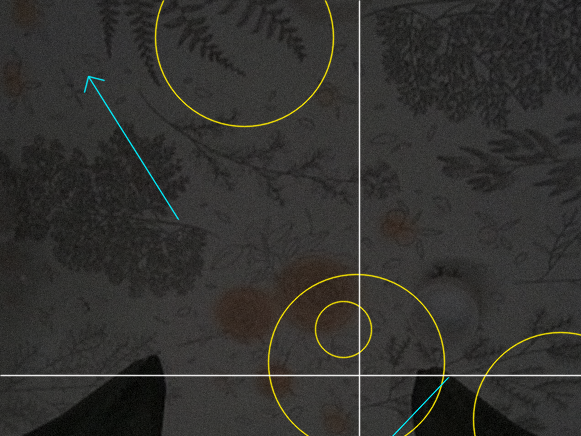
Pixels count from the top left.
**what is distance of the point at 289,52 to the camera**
32.6 centimeters.

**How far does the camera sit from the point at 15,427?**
43.0 centimeters.

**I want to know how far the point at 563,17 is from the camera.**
29.0 centimeters.

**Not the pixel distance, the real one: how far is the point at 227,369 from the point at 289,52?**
16.4 centimeters.

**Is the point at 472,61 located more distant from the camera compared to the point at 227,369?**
No.

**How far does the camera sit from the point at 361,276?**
34.0 centimeters.

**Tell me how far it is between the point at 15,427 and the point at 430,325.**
26.8 centimeters.

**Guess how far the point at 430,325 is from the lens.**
32.1 centimeters.

